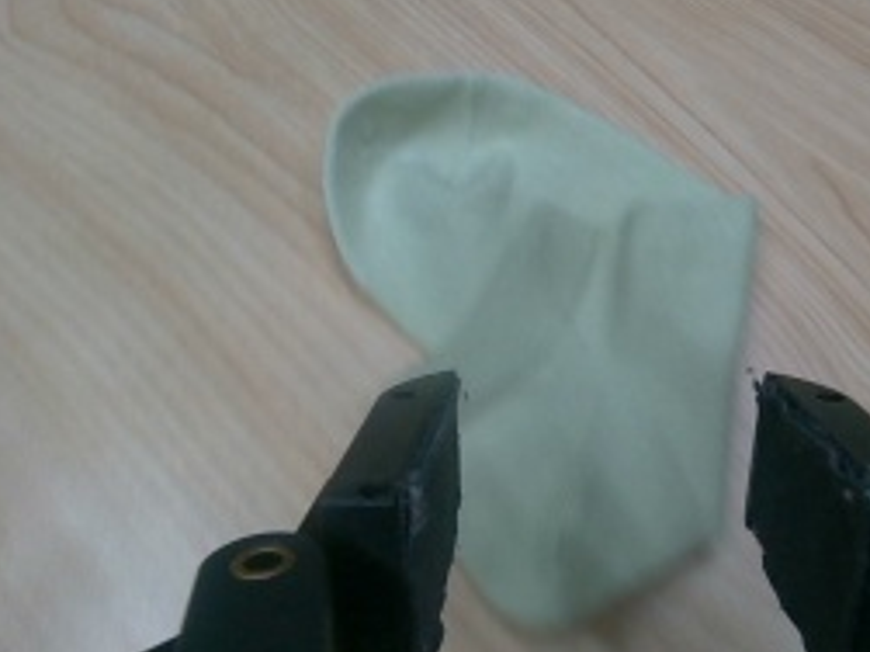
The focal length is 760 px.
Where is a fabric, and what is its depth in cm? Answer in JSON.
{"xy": [552, 254], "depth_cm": 17.7}
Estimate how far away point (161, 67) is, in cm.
21.5
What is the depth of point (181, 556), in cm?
16.0
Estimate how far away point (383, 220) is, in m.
0.183
